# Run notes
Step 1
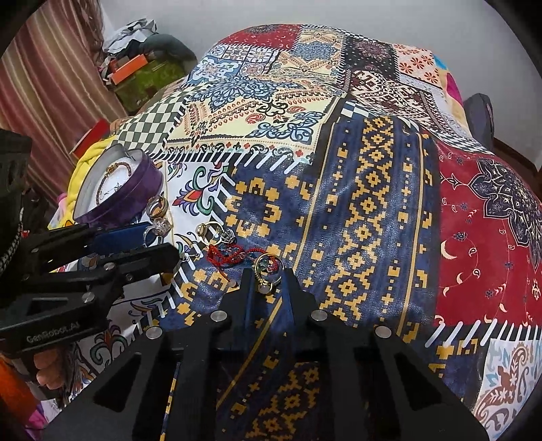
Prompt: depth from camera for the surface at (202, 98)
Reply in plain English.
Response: The depth is 204 mm.

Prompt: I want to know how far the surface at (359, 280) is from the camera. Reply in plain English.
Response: Estimated at 107 mm.

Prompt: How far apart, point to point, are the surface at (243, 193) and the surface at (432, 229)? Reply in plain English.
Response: It's about 132 mm.

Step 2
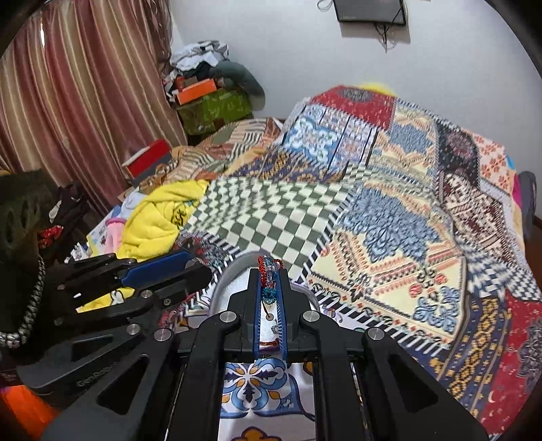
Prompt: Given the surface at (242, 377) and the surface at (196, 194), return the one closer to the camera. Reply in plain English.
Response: I'd say the surface at (242, 377).

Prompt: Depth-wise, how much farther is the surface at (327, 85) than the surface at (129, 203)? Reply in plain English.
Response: The surface at (327, 85) is farther by 417 mm.

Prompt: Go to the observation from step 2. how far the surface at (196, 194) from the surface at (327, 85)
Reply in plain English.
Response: The distance is about 1225 mm.

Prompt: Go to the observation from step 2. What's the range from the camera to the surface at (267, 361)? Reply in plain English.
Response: Depth: 162 mm.

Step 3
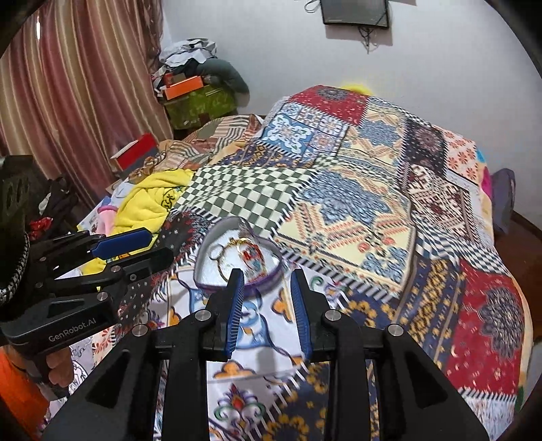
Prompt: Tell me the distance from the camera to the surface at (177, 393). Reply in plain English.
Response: That's 41 mm.

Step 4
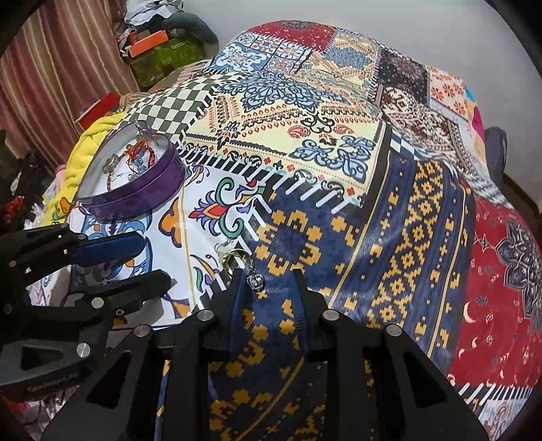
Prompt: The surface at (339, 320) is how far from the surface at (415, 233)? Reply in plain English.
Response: Around 78 mm, point to point.

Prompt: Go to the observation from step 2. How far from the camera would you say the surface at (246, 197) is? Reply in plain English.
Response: About 324 mm from the camera.

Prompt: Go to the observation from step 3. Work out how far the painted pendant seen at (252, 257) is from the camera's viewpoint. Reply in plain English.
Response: 231 mm.

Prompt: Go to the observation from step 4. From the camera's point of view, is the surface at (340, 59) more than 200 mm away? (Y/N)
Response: Y

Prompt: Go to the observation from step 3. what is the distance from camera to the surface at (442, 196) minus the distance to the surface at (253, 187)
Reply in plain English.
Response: The surface at (442, 196) is 56 mm farther back.

